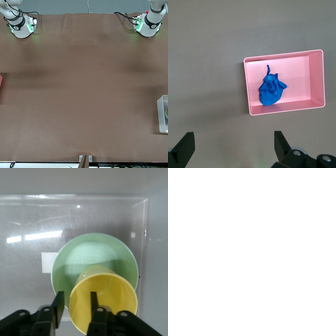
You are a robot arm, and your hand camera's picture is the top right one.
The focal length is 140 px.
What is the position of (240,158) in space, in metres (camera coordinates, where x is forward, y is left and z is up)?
(0.695, 0.060, -0.389)

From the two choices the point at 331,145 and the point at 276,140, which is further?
the point at 331,145

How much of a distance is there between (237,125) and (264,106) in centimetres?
16.7

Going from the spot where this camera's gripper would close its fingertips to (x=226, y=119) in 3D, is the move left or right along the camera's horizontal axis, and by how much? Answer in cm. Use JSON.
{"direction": "left", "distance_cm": 10.5}

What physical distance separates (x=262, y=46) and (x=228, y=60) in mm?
171

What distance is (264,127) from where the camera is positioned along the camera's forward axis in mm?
683

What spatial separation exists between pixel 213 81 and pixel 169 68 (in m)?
0.21

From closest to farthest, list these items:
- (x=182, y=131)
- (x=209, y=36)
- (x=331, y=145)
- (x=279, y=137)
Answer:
(x=279, y=137)
(x=209, y=36)
(x=182, y=131)
(x=331, y=145)

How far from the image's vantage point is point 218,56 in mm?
623

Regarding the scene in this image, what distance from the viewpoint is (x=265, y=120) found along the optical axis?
679 millimetres

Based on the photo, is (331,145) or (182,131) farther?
(331,145)

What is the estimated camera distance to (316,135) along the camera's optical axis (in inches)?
27.86

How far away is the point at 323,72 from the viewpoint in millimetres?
568

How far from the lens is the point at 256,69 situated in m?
0.64

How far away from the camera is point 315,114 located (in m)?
0.69

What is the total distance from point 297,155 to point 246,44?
577 millimetres

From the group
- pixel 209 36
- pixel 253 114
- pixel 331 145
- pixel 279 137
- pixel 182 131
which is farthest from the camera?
pixel 331 145

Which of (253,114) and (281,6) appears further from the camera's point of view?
(281,6)

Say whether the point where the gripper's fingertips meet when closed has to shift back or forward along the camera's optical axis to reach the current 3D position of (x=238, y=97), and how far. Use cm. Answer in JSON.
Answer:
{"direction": "forward", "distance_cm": 49.2}

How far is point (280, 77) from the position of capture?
2.141 ft

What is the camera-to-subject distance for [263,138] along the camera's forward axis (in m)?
0.69

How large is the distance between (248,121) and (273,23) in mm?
479

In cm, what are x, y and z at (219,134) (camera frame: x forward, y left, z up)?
(67.1, 16.7, -25.3)

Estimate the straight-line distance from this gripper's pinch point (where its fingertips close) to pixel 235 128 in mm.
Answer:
540

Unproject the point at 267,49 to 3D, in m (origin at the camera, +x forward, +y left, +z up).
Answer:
(0.636, -0.073, 0.162)

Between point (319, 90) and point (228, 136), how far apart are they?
483 millimetres

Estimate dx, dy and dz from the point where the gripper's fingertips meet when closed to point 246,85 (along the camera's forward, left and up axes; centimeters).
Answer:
(48.8, 0.7, 5.1)
